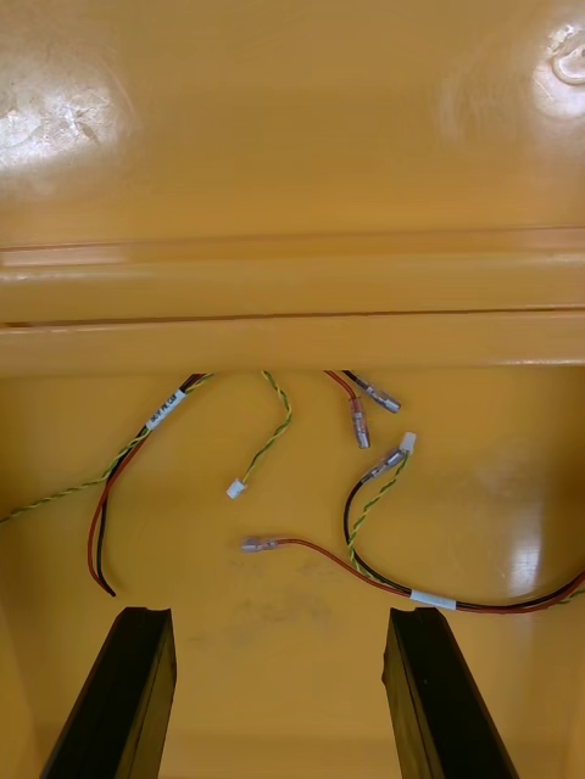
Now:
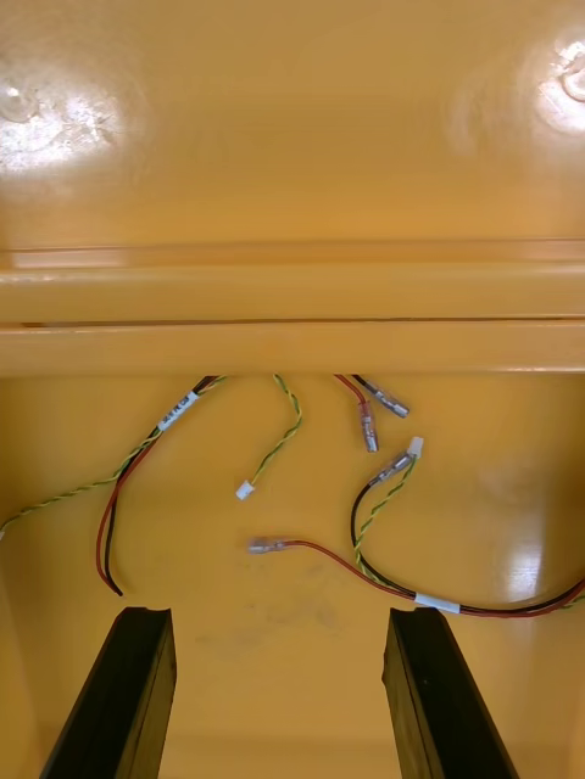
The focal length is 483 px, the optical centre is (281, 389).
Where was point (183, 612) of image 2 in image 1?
[177, 612]
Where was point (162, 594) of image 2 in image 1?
[155, 594]
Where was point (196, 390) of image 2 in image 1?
[183, 388]
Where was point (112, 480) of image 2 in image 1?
[102, 480]
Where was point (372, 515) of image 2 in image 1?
[364, 512]
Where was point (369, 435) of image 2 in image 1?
[361, 431]
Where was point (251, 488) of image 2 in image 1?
[242, 487]
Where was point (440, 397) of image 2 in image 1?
[432, 391]
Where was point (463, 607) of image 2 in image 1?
[460, 604]
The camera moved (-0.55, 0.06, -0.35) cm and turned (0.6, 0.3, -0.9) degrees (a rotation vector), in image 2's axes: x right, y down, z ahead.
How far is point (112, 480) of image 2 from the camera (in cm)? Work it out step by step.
Same point in image 1: (102, 480)
Lens distortion: small
Without the rotation = (102, 480) rotated by (-0.6, -0.3, 0.9) degrees = (97, 483)
Parallax in x = 97 - 112 = -15 px
Pixels from centre = 97 - 281 = -184 px
Depth = (focal length × move right - pixels from centre × move ahead) / parallax = (483 × (-0.55) - (-184) × (-0.35)) / (-15) = (-265.65 - 64.4) / (-15) = -330.05 / (-15) = 22.0 cm
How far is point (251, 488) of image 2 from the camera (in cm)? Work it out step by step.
Same point in image 1: (242, 487)
Lens distortion: small
Without the rotation = (242, 487) rotated by (-0.6, -0.3, 0.9) degrees = (238, 492)
Parallax in x = 238 - 251 = -13 px
Pixels from centre = 238 - 281 = -43 px
Depth = (focal length × move right - pixels from centre × move ahead) / parallax = (483 × (-0.55) - (-43) × (-0.35)) / (-13) = (-265.65 - 15.05) / (-13) = -280.7 / (-13) = 21.6 cm
